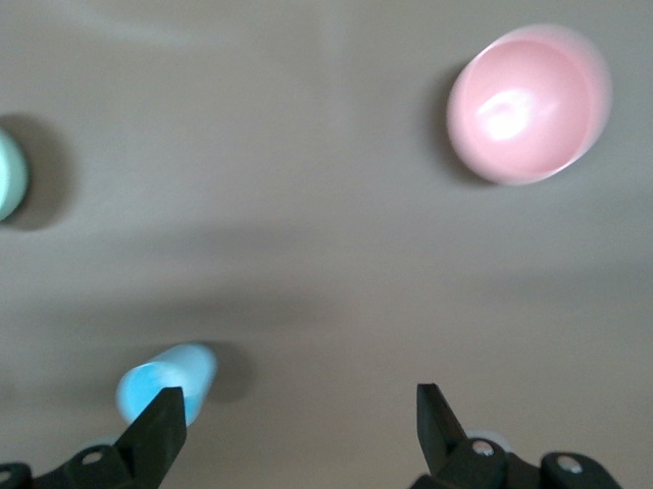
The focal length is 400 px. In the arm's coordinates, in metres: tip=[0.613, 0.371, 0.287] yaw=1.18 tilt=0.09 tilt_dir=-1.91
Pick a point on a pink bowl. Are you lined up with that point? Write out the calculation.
Pink bowl: pixel (529, 107)
Going straight down, the gripper lands at: (340, 267)
Gap right in the picture ≈ 0.198 m
Gap up in the picture ≈ 0.169 m
Picture right, in the arm's axes = (cos(yaw), sin(yaw)) = (cos(1.18), sin(1.18)) = (0.381, 0.925)
Picture up, in the arm's axes = (-sin(yaw), cos(yaw)) = (-0.925, 0.381)
Move = gap right * picture right + gap up * picture up = 0.198 * (0.381, 0.925) + 0.169 * (-0.925, 0.381) = (-0.081, 0.248) m
Goal = tip + move = (0.613, 0.371) + (-0.081, 0.248) = (0.532, 0.619) m
Length of the move = sqrt((-0.081)^2 + 0.248^2) = 0.261 m
Lined up (within 0.02 m)? 0.261 >= 0.02, so no
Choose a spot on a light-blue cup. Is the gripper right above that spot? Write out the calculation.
Light-blue cup: pixel (187, 366)
Going straight down, the gripper lands at: (340, 267)
Gap right in the picture ≈ -0.154 m
Gap up in the picture ≈ -0.091 m
Picture right, in the arm's axes = (cos(yaw), sin(yaw)) = (cos(1.18), sin(1.18)) = (0.381, 0.925)
Picture up, in the arm's axes = (-sin(yaw), cos(yaw)) = (-0.925, 0.381)
Move = gap right * picture right + gap up * picture up = -0.154 * (0.381, 0.925) + (-0.091) * (-0.925, 0.381) = (0.026, -0.177) m
Goal = tip + move = (0.613, 0.371) + (0.026, -0.177) = (0.639, 0.194) m
Length of the move = sqrt(0.026^2 + (-0.177)^2) = 0.179 m
Lined up (within 0.02 m)? 0.179 >= 0.02, so no
